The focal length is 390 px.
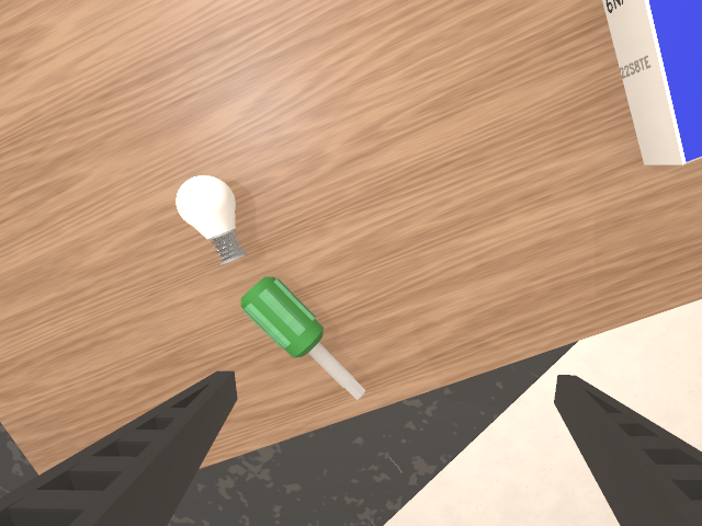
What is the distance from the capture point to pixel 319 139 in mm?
192

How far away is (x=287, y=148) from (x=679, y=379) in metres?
1.321

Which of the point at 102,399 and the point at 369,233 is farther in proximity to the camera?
the point at 102,399

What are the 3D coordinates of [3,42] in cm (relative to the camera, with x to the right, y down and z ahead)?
(-16.4, -10.6, 20.4)

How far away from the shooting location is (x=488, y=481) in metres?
1.179

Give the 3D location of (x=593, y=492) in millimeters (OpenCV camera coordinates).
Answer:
(760, 714, 1135)

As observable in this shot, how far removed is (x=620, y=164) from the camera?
17.3cm

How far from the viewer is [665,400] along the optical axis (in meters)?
1.030

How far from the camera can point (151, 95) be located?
199 mm

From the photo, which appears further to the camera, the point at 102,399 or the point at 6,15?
the point at 102,399

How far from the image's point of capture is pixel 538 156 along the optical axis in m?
0.178

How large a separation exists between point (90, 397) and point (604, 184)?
31.0cm

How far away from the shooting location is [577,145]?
0.174 metres

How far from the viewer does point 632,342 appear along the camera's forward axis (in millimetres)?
1005

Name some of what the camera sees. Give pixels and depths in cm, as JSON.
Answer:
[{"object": "bulb", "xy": [211, 214], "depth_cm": 18.5}, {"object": "screwdriver", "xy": [293, 328], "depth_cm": 19.4}]

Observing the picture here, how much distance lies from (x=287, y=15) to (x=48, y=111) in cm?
12.9

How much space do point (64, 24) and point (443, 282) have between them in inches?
8.65
